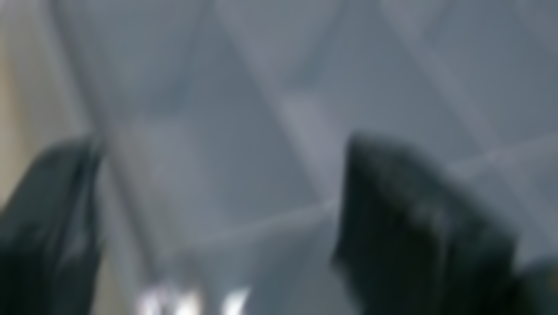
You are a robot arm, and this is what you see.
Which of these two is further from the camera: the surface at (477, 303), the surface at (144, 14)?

the surface at (144, 14)

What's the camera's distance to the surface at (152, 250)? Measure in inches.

~3.3 inches

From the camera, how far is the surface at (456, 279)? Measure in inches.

~3.0 inches

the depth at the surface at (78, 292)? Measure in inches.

~3.1 inches

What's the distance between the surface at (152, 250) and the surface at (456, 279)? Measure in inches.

~1.6 inches

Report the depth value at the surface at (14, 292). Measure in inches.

~2.6 inches

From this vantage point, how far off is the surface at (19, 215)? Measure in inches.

~2.8 inches

